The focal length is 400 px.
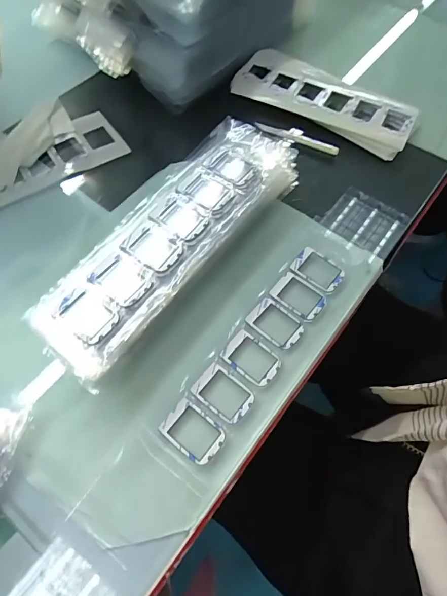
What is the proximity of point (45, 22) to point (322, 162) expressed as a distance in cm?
42.3

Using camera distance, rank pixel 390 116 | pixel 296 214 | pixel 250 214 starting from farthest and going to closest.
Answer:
pixel 390 116, pixel 296 214, pixel 250 214

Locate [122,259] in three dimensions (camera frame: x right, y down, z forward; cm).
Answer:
(-9.0, -3.4, 36.0)

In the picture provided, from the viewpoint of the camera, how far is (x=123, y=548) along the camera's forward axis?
0.310 meters

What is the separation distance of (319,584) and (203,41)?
0.681 m

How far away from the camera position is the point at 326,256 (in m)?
0.430

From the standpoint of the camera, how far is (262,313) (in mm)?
395

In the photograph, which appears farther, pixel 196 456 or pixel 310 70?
pixel 310 70

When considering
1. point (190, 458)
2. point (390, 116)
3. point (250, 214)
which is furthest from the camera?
point (390, 116)

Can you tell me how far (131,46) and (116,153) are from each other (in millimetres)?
128

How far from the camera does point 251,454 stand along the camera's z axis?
1.133 feet

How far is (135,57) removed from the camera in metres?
0.487

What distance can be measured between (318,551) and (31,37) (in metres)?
0.809

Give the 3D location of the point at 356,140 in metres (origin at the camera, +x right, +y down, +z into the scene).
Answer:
(0.168, -0.199, 0.510)

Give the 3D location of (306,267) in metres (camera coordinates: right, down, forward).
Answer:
(0.087, -0.032, 0.424)

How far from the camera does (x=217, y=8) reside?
51.4 centimetres

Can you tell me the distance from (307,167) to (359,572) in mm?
495

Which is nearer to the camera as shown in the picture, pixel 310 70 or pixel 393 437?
pixel 393 437

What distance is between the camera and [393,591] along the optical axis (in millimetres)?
474

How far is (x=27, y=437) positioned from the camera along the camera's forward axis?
336 mm

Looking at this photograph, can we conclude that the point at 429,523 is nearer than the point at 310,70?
Yes

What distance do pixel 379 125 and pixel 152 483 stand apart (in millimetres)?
496

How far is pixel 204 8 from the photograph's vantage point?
475mm
